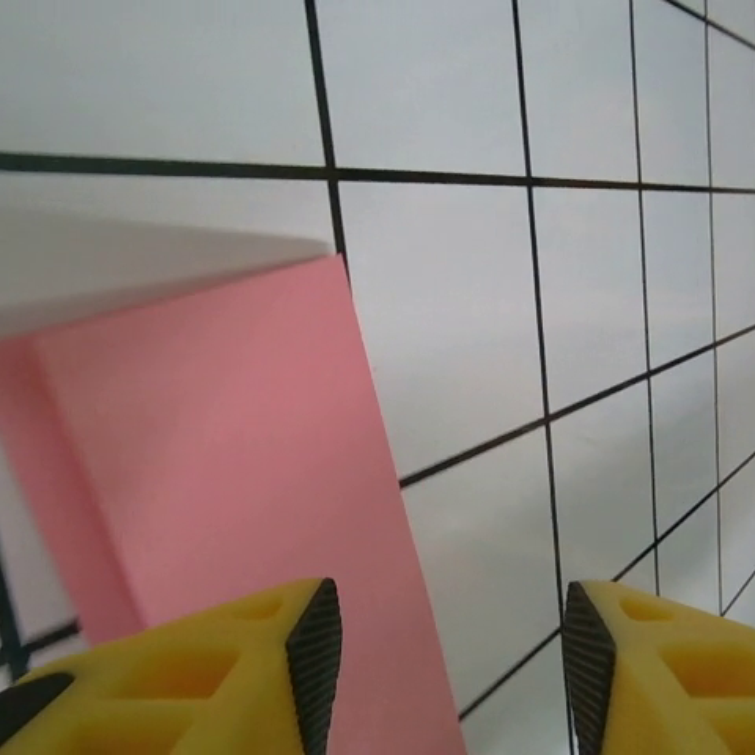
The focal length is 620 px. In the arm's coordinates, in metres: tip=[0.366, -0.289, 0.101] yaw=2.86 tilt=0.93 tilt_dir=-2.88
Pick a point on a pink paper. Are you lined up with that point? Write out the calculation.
Pink paper: at (126, 449)
Spot straight below the gripper: (179, 511)
Error right in the picture ~ -0.017 m
Error up in the picture ~ 0.019 m
Picture right, in the arm's axes = (cos(yaw), sin(yaw)) = (cos(2.86), sin(2.86)) = (-0.961, 0.278)
Picture up, in the arm's axes = (-sin(yaw), cos(yaw)) = (-0.278, -0.961)
Move = error right * picture right + error up * picture up = -0.017 * (-0.961, 0.278) + 0.019 * (-0.278, -0.961) = (0.011, -0.023) m
Goal = tip + move = (0.366, -0.289) + (0.011, -0.023) = (0.377, -0.312) m
Length of the move = sqrt(0.011**2 + (-0.023)**2) = 0.025 m
Lined up (within 0.02 m)? 0.025 >= 0.02, so no
